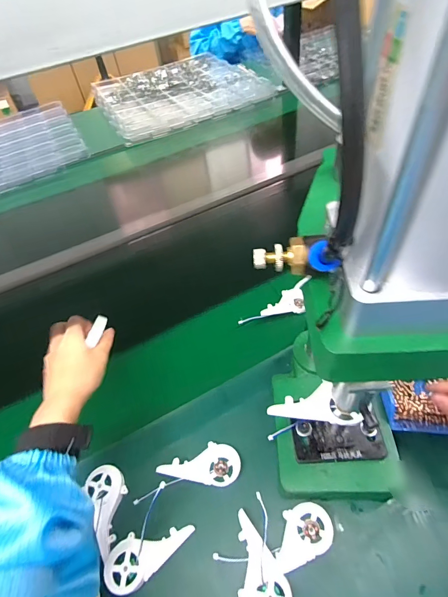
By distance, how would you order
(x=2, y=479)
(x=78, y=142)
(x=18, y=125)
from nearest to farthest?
(x=2, y=479)
(x=78, y=142)
(x=18, y=125)

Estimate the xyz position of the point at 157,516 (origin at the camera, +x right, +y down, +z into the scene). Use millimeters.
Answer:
(-74, 244, 376)

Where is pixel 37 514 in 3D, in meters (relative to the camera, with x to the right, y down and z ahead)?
(-0.134, 0.155, 0.242)

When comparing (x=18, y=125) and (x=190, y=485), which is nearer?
(x=190, y=485)

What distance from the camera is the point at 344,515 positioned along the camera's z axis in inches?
14.34

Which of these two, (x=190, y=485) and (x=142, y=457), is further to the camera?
(x=142, y=457)

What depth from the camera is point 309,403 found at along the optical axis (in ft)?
1.042

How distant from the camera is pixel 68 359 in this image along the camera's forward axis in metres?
0.370

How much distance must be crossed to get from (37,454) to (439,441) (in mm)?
421

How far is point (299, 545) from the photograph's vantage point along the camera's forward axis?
0.347m

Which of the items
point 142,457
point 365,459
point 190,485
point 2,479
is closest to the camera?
point 2,479

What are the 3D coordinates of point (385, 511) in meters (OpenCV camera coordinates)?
(0.174, 0.229, 0.363)

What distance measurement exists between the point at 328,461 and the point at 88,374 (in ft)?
0.884

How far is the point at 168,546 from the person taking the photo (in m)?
0.364

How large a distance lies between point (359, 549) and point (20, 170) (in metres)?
1.091

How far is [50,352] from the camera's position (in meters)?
0.381

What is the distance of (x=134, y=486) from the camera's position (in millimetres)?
408

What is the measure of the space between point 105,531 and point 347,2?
1.545 feet

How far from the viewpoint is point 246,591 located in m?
0.327

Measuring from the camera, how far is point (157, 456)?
43.1cm

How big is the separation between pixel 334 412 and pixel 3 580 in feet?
0.925

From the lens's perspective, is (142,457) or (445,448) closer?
(445,448)

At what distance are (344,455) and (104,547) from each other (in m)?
0.277
